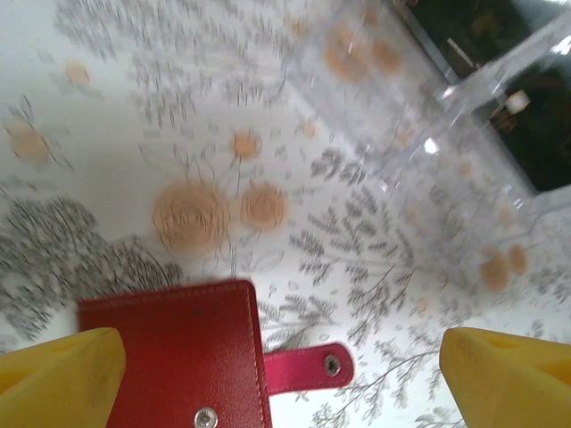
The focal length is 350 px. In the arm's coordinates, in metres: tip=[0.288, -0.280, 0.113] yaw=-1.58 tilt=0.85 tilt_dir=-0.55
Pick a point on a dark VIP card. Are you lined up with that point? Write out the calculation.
Dark VIP card: at (532, 124)
Spot straight below the gripper: (198, 324)
Error right in the picture ≈ 0.194 m
Error up in the picture ≈ 0.123 m
Picture right, in the arm's axes = (cos(yaw), sin(yaw)) = (cos(-1.58), sin(-1.58)) = (-0.009, -1.000)
Picture up, in the arm's axes = (-sin(yaw), cos(yaw)) = (1.000, -0.009)
Move = error right × picture right + error up × picture up = 0.194 × (-0.009, -1.000) + 0.123 × (1.000, -0.009) = (0.121, -0.195) m
Target = tip + move = (0.288, -0.280) + (0.121, -0.195) = (0.409, -0.475) m
Length of the move = √(0.121² + (-0.195)²) = 0.229 m
Lined up (within 0.02 m)? 0.229 ≥ 0.02, so no
